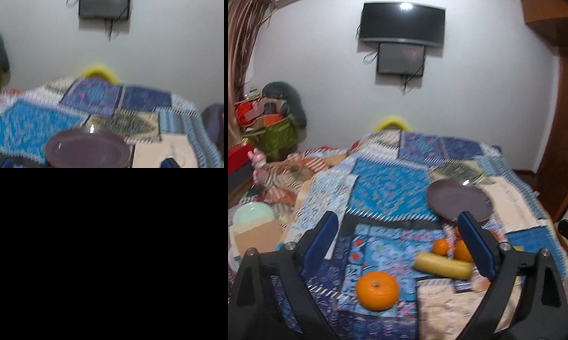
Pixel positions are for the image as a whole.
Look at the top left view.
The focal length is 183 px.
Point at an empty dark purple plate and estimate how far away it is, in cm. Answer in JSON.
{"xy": [88, 153], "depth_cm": 41.6}
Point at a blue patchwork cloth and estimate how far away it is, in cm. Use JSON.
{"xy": [38, 122], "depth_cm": 54.7}
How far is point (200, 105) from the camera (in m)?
1.40
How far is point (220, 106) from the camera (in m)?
1.21
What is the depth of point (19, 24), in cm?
149.4
